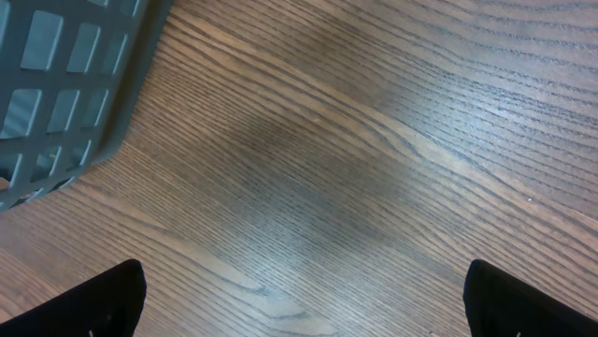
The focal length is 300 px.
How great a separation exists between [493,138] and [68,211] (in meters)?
0.356

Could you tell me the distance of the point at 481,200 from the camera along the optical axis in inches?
7.90

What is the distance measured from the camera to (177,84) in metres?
0.232

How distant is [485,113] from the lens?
19.1 cm

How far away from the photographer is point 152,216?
10.25 inches

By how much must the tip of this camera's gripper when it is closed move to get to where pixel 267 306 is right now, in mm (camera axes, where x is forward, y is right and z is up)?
(157, -27, -80)

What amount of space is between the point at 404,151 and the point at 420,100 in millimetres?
35

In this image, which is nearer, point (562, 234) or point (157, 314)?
point (562, 234)

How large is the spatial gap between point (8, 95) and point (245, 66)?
0.427ft

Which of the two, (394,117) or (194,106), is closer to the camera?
(394,117)

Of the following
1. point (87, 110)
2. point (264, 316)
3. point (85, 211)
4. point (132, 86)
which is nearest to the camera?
point (87, 110)

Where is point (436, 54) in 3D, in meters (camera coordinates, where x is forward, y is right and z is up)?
(0.191, 0.086, 0.073)

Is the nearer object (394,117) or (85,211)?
(394,117)

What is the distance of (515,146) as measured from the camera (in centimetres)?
19.1

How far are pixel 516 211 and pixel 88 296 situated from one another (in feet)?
0.753

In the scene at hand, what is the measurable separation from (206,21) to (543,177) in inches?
9.85

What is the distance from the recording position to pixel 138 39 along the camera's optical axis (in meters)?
0.205

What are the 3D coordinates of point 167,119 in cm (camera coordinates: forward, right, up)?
(24.0, -10.5, 4.0)

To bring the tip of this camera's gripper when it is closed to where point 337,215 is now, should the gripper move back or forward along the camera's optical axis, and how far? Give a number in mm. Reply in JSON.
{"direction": "forward", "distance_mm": 129}

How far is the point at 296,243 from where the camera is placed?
0.772 ft

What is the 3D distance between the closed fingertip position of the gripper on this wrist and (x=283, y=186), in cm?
13.6

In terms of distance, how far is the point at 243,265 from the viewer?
249 millimetres

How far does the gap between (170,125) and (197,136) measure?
0.025 metres

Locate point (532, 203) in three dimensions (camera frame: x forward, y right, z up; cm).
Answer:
(19.4, 15.0, -2.2)

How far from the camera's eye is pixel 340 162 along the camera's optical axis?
21.6cm

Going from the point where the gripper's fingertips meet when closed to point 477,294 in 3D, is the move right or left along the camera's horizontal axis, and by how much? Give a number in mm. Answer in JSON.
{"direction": "right", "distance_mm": 49}

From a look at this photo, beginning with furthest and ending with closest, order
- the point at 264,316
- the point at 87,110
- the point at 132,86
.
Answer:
1. the point at 264,316
2. the point at 132,86
3. the point at 87,110
